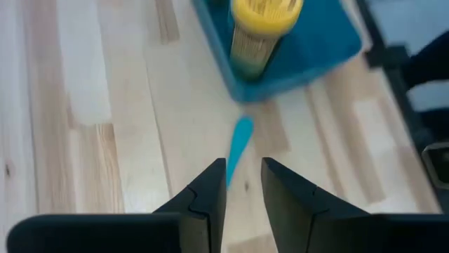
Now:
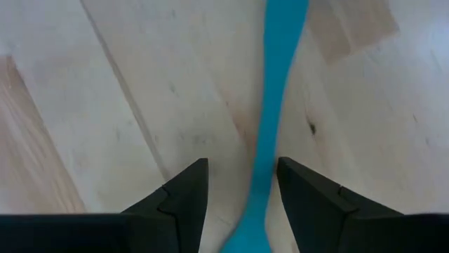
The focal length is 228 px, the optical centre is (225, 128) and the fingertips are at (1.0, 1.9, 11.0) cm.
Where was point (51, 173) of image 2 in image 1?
[113, 186]
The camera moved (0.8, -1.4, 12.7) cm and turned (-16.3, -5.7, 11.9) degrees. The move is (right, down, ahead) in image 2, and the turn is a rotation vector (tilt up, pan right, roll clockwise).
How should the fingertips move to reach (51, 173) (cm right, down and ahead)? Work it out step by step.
In image 1: (113, 186)
Lens distortion: small
With the camera's turn undone = (113, 186) rotated by (16.3, 5.7, -11.9) degrees = (150, 137)
Parallax in x = 150 - 51 = 99 px
Pixels from centre = 150 - 225 = -75 px
Depth = (focal length * move right - pixels from centre * move ahead) / parallax = (228 * 0.8 - (-75) * 12.7) / 99 = (182.4 - (-952.5)) / 99 = 1134.9 / 99 = 11.5 cm
Right of the camera ~ -9.0 cm
Down from the camera ~ 2.3 cm
Offset = (right, down, depth) - fingertips = (-9.0, 2.3, 11.5) - (1.0, 1.9, 11.0) = (-10.0, 0.4, 0.5) cm
If I closed now, would that point be between the fingertips? no
